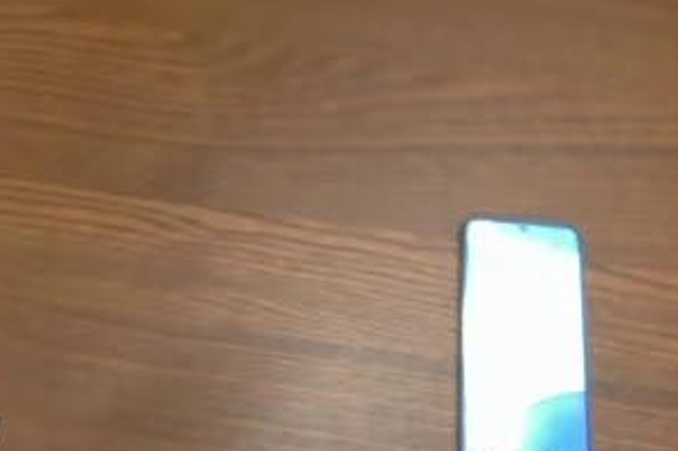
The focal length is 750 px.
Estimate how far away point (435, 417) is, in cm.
43.4
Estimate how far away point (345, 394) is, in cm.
43.4
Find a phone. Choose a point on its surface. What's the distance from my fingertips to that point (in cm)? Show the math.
Where the fingertips would meet: pixel (332, 410), depth ≈ 9.5 cm
Phone: pixel (525, 304), depth ≈ 45.9 cm
Ahead = object depth − fingertip depth = 45.9 − 9.5 = 36.4 cm
Right of the fingertips ≈ 11.5 cm
Down from the fingertips ≈ 6.4 cm
Distance = √(ahead² + right² + down²) = √(36.4² + 11.5² + 6.4²) = 38.7 cm
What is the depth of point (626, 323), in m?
0.466
